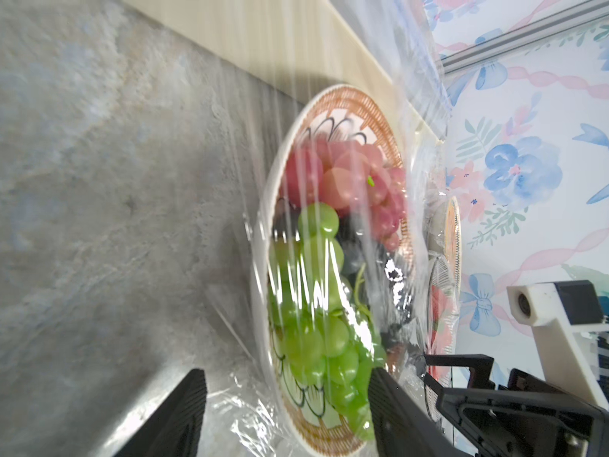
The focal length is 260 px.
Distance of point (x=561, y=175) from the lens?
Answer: ~59.6 centimetres.
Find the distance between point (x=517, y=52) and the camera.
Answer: ~63.5 centimetres.
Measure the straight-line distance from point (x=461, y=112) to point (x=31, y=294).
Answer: ~85.1 centimetres.
